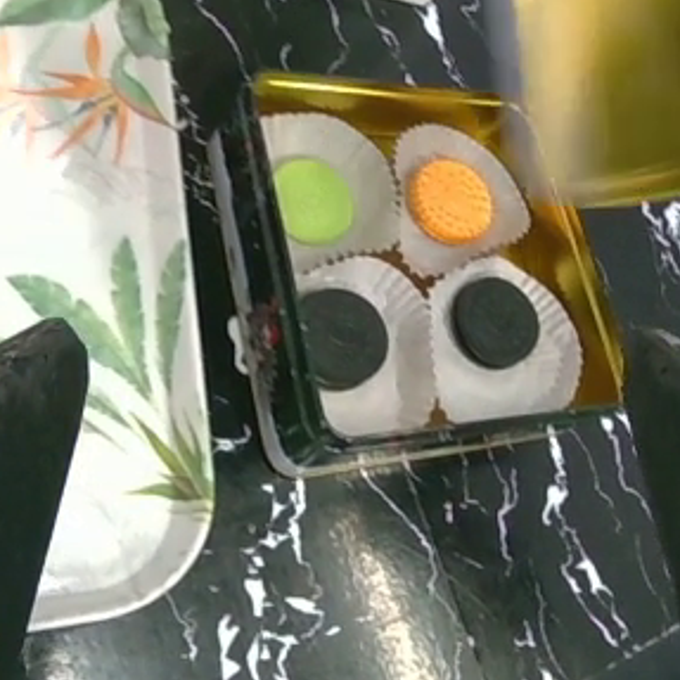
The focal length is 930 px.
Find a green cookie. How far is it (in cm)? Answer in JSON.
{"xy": [316, 207], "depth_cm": 44.2}
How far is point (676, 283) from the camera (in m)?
0.560
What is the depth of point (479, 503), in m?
0.427
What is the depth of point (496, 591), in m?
0.411
